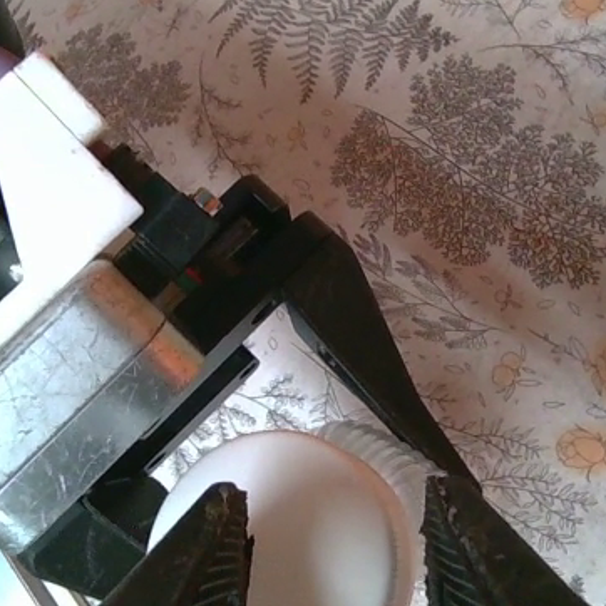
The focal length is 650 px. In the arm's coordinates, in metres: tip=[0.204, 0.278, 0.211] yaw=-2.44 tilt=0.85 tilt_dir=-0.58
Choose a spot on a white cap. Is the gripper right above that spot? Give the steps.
White cap: pixel (310, 558)
Where the gripper would land: (340, 512)
Gap right in the picture ~ -0.004 m
Gap up in the picture ~ -0.007 m
Picture right, in the arm's axes = (cos(yaw), sin(yaw)) = (cos(-2.44), sin(-2.44)) = (-0.764, -0.645)
Picture up, in the arm's axes = (-sin(yaw), cos(yaw)) = (0.645, -0.764)
Move = gap right * picture right + gap up * picture up = -0.004 * (-0.764, -0.645) + (-0.007) * (0.645, -0.764) = (-0.001, 0.008) m
New position = tip + move = (0.204, 0.278) + (-0.001, 0.008) = (0.203, 0.286) m
Distance to move = sqrt((-0.001)**2 + 0.008**2) = 0.008 m
Lined up (within 0.02 m)? 0.008 < 0.02, so yes
